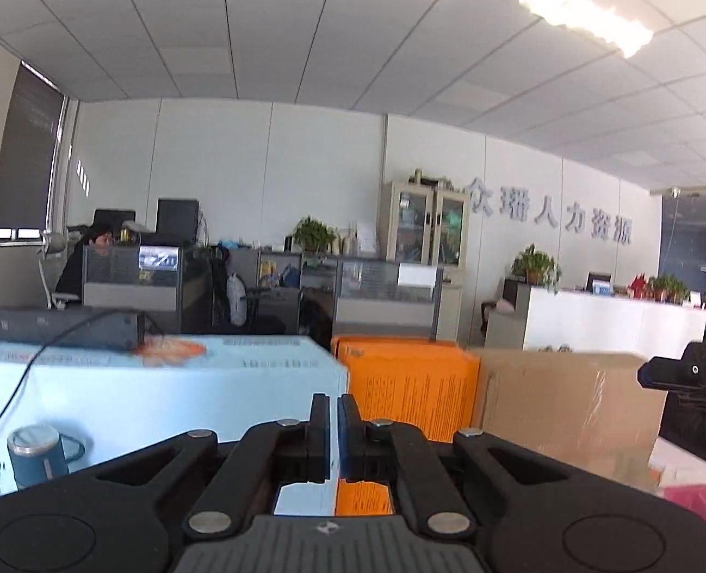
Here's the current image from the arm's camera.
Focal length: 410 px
Query: If you measured from the camera, how much farther would the brown cardboard box @ <571, 403> be than the light blue box @ <163, 387>?
A) 224 millimeters B) 316 millimeters C) 159 millimeters
Result: C
Query: Depth reading at the dark blue thermos @ <37, 458>?
A) 269 millimeters B) 135 millimeters
Result: A
Query: If I'm looking through this camera, how far away is the orange box @ <409, 387>?
A) 1509 millimeters B) 569 millimeters C) 927 millimeters
Result: B
Query: Is it the point at <4, 390> or the point at <397, 306> that's farther from the camera?
A) the point at <397, 306> B) the point at <4, 390>
Result: A
Query: Estimate depth: the point at <180, 392>.
A) 1561 millimeters B) 811 millimeters C) 421 millimeters
Result: C
Query: Which lies at a shorter distance from the camera: the point at <110, 437> or the point at <493, 208>?
A) the point at <110, 437> B) the point at <493, 208>
Result: A
